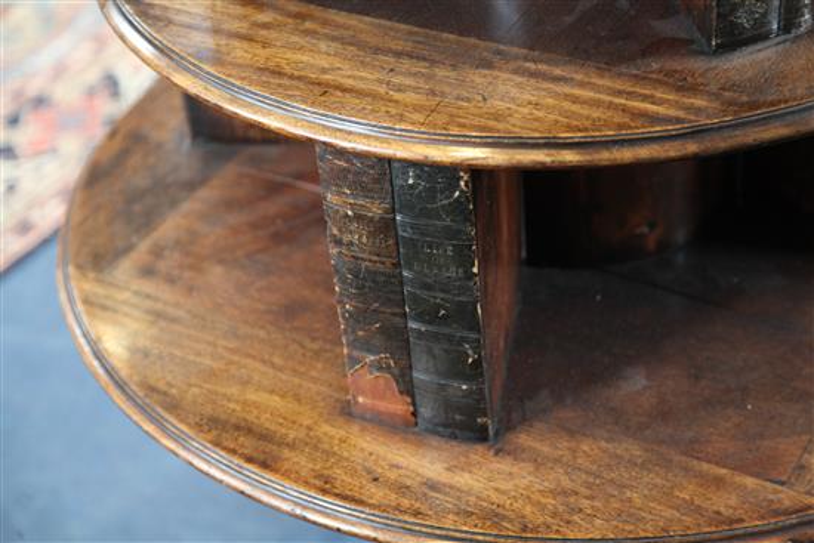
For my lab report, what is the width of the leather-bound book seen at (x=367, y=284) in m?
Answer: 0.05 m.
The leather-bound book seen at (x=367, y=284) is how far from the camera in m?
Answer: 1.69 m.
